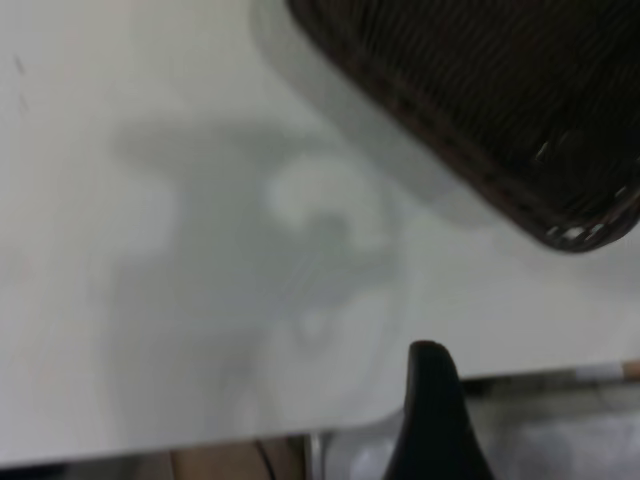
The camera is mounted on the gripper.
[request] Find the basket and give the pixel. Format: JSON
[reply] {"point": [500, 111]}
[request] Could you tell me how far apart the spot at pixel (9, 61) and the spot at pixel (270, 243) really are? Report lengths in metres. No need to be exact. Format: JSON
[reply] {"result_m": 0.17}
